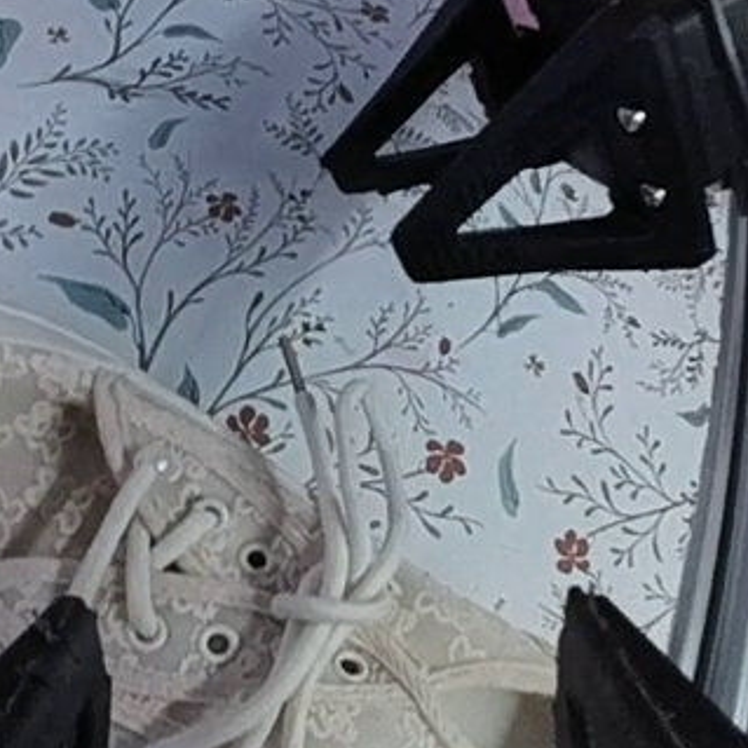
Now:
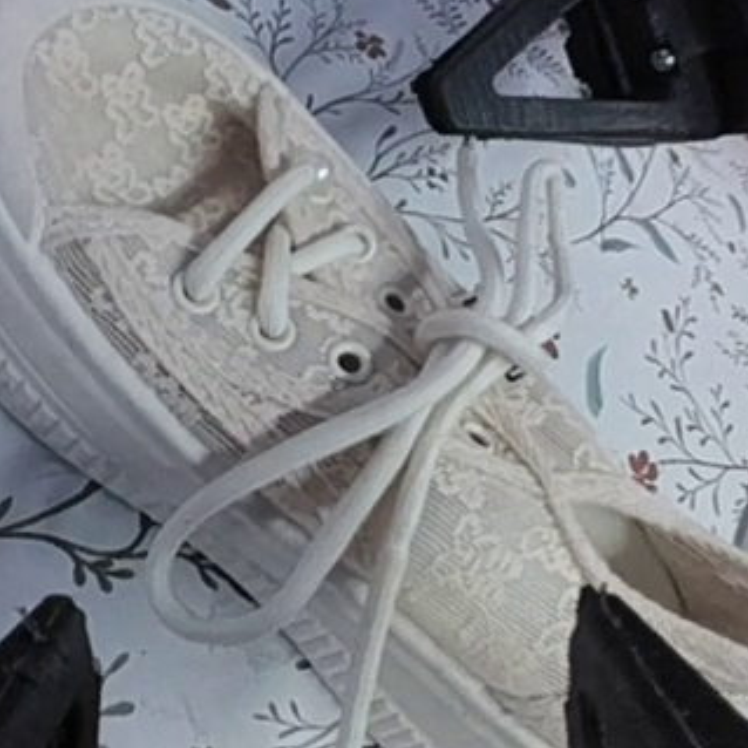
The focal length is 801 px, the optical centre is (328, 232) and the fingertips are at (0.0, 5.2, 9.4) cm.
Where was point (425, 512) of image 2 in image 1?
out of view
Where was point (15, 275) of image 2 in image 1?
out of view
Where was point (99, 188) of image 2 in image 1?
out of view
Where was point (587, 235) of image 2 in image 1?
[482, 327]
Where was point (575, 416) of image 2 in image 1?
[448, 604]
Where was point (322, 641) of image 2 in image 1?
out of view
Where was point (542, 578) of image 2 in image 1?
out of view
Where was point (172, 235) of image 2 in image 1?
[42, 575]
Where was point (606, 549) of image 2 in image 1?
[485, 738]
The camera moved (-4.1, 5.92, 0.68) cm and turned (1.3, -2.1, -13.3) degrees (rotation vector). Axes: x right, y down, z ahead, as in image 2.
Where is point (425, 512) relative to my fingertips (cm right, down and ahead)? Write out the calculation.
Same point in image 1: out of view, so can't triangulate
Depth by eye: about 13.2 cm
Right of the camera: about 1.7 cm
Down from the camera: about 4.8 cm
From the fingertips = (right, down, depth) - fingertips = (1.7, 4.8, 13.2) - (0.0, 5.2, 9.4) = (1.7, -0.4, 3.8) cm
Between the fingers? no
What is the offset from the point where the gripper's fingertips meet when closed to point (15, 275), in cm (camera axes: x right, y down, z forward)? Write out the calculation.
Same point in image 1: out of view, so can't triangulate
Depth by eye: about 13.3 cm
Right of the camera: about -5.5 cm
Down from the camera: about 0.7 cm
From the fingertips = (right, down, depth) - fingertips = (-5.5, 0.7, 13.3) - (0.0, 5.2, 9.4) = (-5.5, -4.5, 3.9) cm
Between the fingers? no
